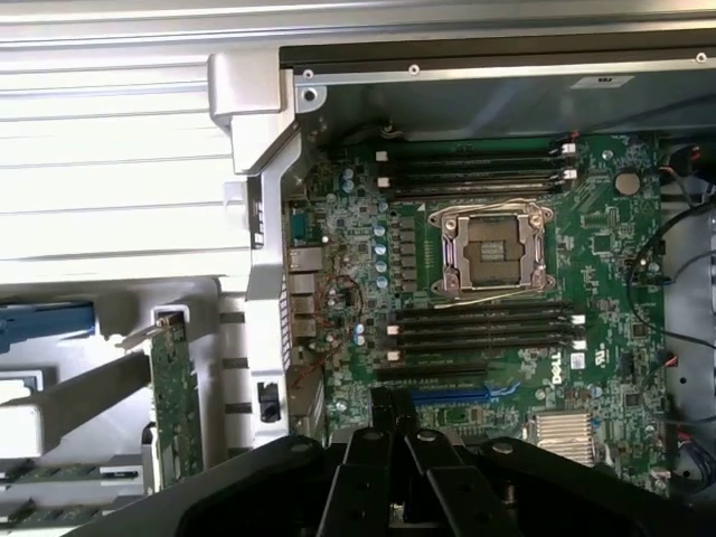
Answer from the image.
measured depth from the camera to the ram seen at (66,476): 357 millimeters
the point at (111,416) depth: 370 millimeters
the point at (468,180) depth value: 355 millimeters
